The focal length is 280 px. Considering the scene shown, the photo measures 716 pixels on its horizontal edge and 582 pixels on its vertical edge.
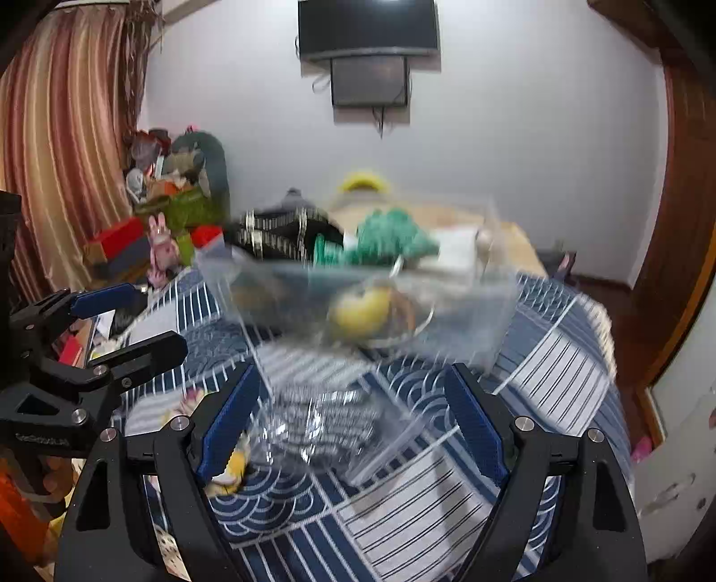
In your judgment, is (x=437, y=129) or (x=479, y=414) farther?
(x=437, y=129)

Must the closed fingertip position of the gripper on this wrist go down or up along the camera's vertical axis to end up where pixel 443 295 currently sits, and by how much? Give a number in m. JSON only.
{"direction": "up", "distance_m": 0.038}

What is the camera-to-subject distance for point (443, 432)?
0.15 meters

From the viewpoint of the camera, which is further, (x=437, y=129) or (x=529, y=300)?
(x=437, y=129)

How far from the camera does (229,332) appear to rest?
247mm

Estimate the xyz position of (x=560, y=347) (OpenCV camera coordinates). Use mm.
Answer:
(170, 40, 175)

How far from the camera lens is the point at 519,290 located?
133 mm

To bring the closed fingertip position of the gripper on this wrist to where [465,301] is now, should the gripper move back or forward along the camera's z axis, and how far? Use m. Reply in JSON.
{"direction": "forward", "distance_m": 0.021}

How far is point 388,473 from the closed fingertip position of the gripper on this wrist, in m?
0.07

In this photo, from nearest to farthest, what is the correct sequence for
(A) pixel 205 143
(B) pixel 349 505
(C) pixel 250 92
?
1. (B) pixel 349 505
2. (C) pixel 250 92
3. (A) pixel 205 143

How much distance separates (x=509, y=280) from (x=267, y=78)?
1.73m

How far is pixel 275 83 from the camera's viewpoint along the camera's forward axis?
1.19 metres

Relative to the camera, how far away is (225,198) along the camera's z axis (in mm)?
1644

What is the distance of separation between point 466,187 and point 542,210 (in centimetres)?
50.9

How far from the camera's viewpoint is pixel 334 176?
1484 mm

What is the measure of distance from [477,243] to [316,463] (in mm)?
194

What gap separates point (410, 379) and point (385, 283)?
70mm

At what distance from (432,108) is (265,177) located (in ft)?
3.49

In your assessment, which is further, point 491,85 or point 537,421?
point 491,85

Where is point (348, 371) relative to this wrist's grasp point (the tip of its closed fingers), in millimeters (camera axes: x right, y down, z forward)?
(-2, 17, 66)

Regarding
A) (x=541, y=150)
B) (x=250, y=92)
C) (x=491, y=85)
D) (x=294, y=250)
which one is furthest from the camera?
(x=250, y=92)

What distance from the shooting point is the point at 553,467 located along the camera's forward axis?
0.174 feet

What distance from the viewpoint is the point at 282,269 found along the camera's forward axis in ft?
0.60

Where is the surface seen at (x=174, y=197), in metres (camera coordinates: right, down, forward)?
(-0.976, -0.561, 1.242)

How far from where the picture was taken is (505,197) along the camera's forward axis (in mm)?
1323

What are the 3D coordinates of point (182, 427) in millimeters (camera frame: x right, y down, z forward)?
(-50, 39, 65)

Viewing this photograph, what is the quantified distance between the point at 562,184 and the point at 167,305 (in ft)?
6.03
